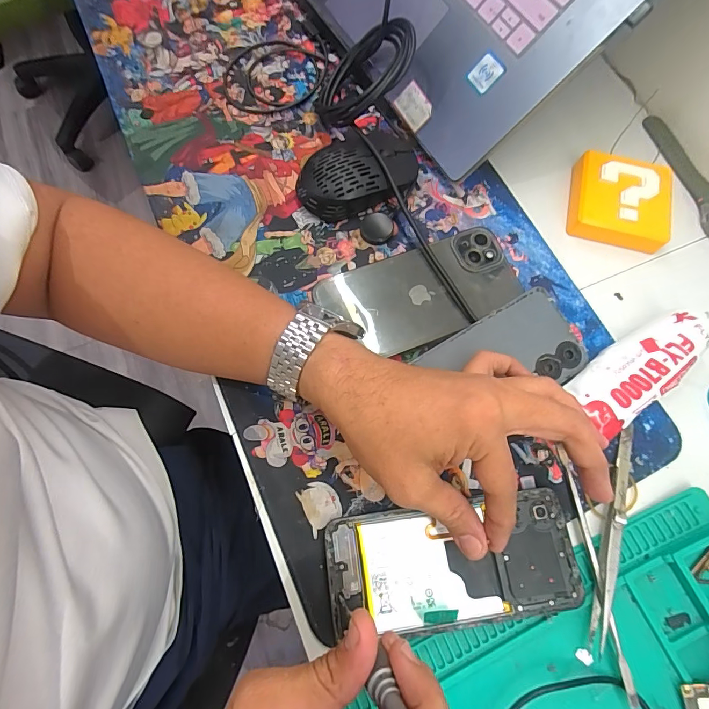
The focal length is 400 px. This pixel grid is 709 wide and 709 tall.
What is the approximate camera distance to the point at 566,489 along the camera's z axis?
28.9cm

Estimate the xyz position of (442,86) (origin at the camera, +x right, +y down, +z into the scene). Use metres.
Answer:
(0.076, -0.232, 0.348)

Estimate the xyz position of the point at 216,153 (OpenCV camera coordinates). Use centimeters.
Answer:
(-12.5, -18.2, 36.3)

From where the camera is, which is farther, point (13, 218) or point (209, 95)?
point (209, 95)

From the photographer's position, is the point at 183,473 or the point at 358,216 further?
the point at 183,473

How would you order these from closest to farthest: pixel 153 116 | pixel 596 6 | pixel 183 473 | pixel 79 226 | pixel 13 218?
pixel 13 218 < pixel 79 226 < pixel 596 6 < pixel 153 116 < pixel 183 473

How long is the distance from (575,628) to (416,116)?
416 mm

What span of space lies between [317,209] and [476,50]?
185 mm

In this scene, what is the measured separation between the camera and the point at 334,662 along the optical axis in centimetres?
18.5

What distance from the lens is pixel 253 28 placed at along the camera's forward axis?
1.356 ft

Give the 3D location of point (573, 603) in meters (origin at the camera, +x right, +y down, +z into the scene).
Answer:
(0.141, 0.161, 0.259)

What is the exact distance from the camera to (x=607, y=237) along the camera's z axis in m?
0.35

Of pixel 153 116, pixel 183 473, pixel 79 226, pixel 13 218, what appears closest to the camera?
pixel 13 218

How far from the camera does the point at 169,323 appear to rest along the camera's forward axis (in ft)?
0.84

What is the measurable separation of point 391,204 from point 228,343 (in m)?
0.20

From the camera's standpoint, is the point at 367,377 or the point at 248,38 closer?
the point at 367,377

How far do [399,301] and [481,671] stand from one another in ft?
0.83

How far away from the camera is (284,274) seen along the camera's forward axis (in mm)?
332

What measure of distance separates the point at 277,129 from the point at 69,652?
0.42 metres

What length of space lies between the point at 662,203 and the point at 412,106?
232 mm

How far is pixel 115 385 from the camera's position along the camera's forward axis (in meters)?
0.39

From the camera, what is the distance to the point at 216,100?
381 millimetres

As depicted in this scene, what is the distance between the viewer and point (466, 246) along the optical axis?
334mm
